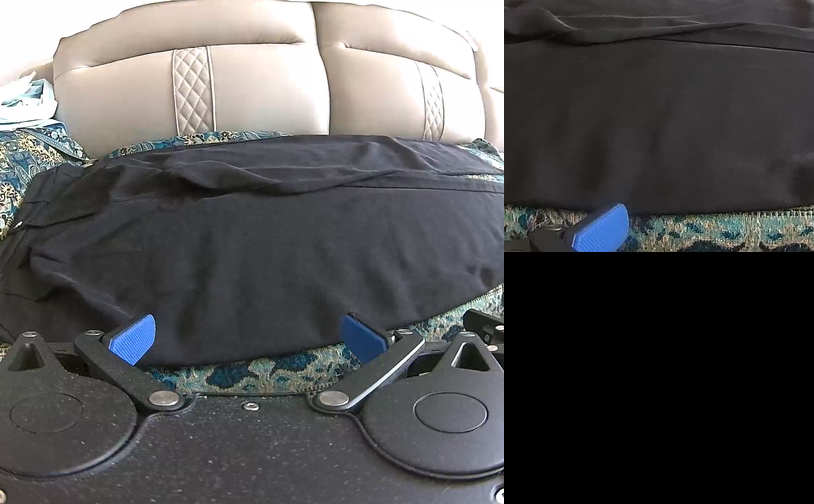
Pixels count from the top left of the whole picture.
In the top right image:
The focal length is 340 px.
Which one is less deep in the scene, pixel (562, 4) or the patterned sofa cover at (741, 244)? The patterned sofa cover at (741, 244).
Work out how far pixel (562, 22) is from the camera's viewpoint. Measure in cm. 37.4 cm.
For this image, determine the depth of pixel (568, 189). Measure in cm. 22.7 cm.
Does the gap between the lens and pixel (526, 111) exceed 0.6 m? No.
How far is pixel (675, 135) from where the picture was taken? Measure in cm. 25.4 cm.
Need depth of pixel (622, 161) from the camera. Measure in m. 0.240 m.
